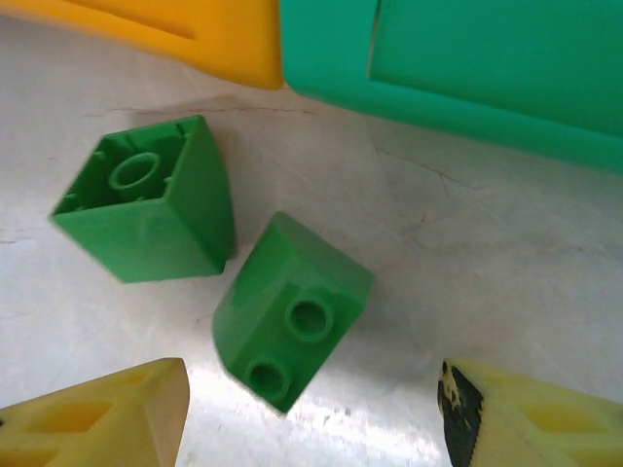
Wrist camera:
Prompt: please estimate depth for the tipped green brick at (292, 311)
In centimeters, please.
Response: Approx. 7.5 centimeters

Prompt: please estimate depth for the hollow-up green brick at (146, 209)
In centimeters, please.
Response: Approx. 8.5 centimeters

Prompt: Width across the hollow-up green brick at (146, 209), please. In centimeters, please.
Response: Approx. 4.2 centimeters

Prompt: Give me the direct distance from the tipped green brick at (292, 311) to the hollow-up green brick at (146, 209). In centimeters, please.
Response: Approx. 4.0 centimeters

